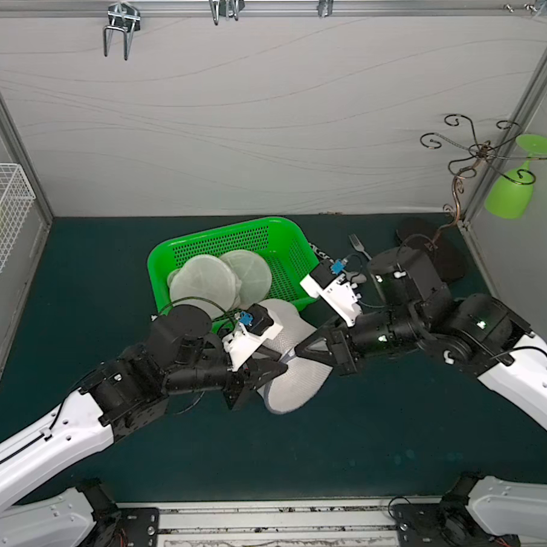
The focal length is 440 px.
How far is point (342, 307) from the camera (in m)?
0.595
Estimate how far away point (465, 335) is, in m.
0.462
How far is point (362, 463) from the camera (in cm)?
82.6
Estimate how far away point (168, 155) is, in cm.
110.4
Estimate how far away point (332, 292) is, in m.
0.603
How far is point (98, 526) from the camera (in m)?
0.637
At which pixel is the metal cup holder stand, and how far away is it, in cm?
(485, 150), 91.7 cm
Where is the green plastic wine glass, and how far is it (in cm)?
(511, 194), 96.5 cm
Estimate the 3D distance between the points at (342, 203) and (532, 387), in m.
0.869
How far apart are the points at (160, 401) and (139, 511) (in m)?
0.361
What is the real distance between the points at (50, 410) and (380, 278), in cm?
40.8
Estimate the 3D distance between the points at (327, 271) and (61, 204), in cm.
90.7
